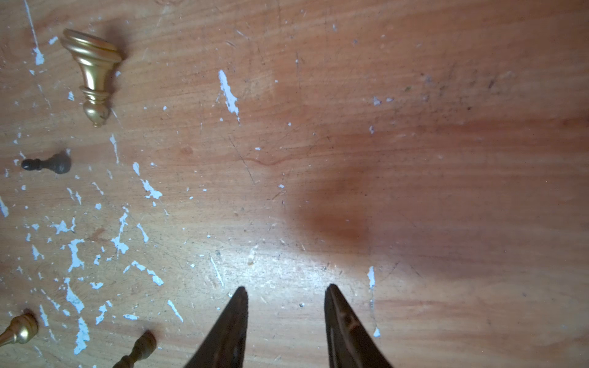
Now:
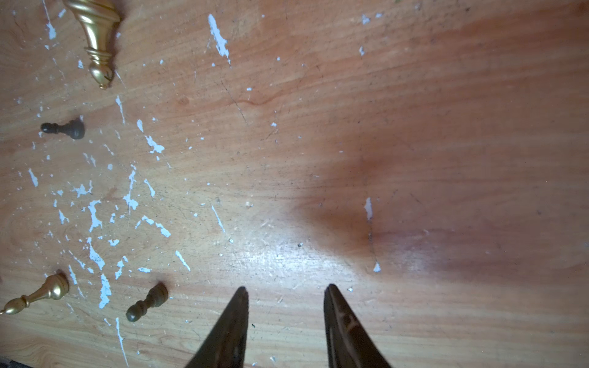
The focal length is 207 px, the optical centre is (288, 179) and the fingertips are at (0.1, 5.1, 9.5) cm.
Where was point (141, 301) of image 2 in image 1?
[127, 356]
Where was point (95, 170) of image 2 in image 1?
[80, 208]
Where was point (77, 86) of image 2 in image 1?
[65, 118]
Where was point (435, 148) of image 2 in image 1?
[436, 227]
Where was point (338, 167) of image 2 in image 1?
[344, 234]
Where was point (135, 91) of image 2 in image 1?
[133, 133]
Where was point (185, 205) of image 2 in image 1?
[181, 255]
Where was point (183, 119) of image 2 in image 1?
[185, 168]
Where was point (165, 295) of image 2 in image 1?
[153, 345]
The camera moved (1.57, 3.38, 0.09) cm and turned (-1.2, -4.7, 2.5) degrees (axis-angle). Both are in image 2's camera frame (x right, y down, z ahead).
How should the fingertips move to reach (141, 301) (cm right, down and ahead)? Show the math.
Same point in image 1: (127, 356)
Lens distortion: small
Without the rotation = (127, 356) rotated by (1.2, 4.7, -2.5) degrees = (162, 345)
Parallax in y = 345 − 301 = 44 px
Pixels from centre = 345 − 179 = 166 px
Depth = (focal length × move down − pixels from centre × move ahead) / parallax = (207 × 3.38 − 166 × 0.09) / 44 = (699.66 − 14.94) / 44 = 684.72 / 44 = 15.6 cm
Right of the camera ≈ -11.0 cm
Down from the camera ≈ 8.6 cm
From the fingertips = (right, down, depth) − fingertips = (-11.0, 8.6, 15.6) − (0.1, 5.1, 9.5) = (-11.1, 3.5, 6.1) cm
Would closing now pinch that exact spot? no
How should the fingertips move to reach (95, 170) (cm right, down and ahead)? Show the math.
Same point in image 1: (80, 208)
Lens distortion: small, but non-square pixels can throw off triangulation
Depth ≈ 18.9 cm
Right of the camera = (x − centre x) × depth / focal length = (95 − 288) × 18.9 / 207 = -17.6 cm
Down from the camera = (y − centre y) × depth / focal length = (170 − 179) × 18.9 / 207 = -0.8 cm
From the fingertips = (right, down, depth) − fingertips = (-17.6, -0.8, 18.9) − (0.1, 5.1, 9.5) = (-17.7, -5.9, 9.4) cm
Would closing now pinch that exact spot? no
